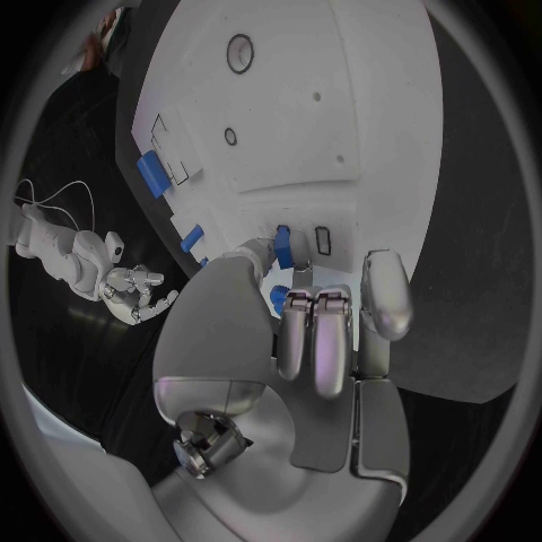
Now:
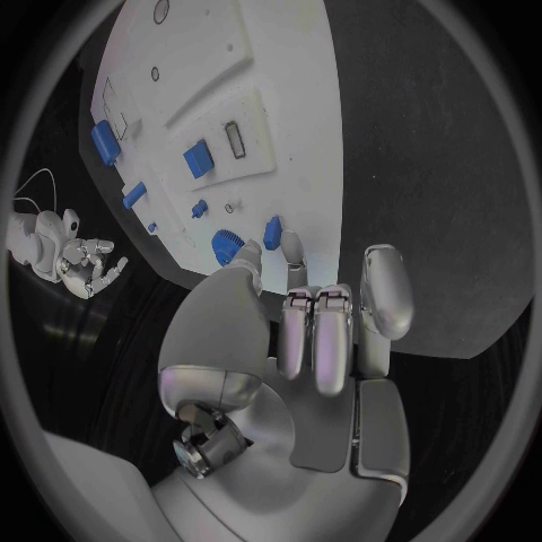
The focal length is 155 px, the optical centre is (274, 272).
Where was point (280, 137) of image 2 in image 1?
[365, 248]
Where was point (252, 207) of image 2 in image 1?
[321, 283]
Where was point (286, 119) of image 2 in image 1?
[375, 238]
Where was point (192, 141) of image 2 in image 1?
[272, 222]
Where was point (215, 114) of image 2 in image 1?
[306, 213]
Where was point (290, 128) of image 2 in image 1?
[376, 245]
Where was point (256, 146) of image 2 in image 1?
[343, 253]
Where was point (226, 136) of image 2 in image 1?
[314, 234]
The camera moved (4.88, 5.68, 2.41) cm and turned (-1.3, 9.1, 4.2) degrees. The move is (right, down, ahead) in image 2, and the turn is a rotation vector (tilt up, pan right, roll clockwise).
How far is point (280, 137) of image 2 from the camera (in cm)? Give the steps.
Match in image 1: (365, 248)
Lens distortion: too large to triangulate
Depth by eye ≈ 9.7 cm
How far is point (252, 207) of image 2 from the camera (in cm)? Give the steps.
Match in image 1: (321, 283)
Lens distortion: too large to triangulate
Depth by eye ≈ 15.3 cm
